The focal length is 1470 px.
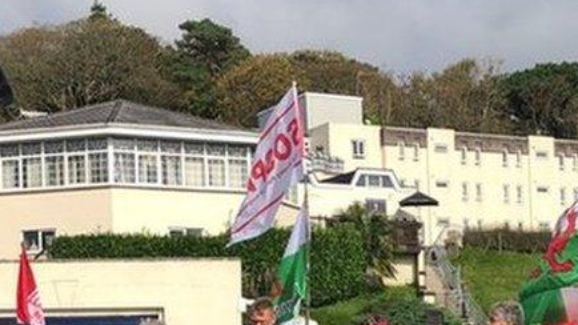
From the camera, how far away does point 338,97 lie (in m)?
78.4

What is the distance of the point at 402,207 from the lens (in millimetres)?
67619

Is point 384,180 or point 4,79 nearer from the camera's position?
point 4,79

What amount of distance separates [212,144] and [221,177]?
136 centimetres

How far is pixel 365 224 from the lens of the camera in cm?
5696

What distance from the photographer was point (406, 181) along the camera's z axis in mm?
77733

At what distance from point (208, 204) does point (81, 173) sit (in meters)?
4.70

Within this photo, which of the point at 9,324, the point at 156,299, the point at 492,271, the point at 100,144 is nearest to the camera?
the point at 9,324

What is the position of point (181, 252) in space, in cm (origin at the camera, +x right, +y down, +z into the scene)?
(-360, 302, 4935)

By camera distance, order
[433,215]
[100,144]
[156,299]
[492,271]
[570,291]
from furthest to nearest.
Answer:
[433,215], [492,271], [100,144], [156,299], [570,291]

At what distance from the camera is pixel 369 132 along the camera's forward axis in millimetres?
76290

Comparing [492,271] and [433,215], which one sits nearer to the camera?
[492,271]

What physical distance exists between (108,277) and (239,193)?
24633mm

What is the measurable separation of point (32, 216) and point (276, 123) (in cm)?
3418

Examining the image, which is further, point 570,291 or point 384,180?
point 384,180

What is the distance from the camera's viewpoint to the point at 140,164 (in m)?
51.1

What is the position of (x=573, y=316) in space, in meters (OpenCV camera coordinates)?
(3.00, 1.63, 15.71)

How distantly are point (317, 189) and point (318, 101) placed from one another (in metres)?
13.9

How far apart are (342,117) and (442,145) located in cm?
594

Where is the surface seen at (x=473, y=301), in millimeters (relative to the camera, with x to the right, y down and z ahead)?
(7012, 5298, 56383)

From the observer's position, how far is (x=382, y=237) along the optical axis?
189 feet

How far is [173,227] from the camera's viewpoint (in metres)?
51.2

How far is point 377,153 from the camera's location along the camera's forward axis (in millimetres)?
76740
